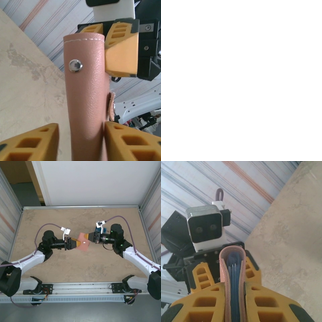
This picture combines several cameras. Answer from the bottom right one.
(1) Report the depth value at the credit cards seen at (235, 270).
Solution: Around 0.097 m.
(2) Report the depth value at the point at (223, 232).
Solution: Around 0.186 m.
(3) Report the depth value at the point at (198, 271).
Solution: Around 0.157 m.
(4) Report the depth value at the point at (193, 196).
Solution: Around 0.634 m.
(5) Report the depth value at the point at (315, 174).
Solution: Around 0.540 m.
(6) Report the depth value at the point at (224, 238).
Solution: Around 0.195 m.
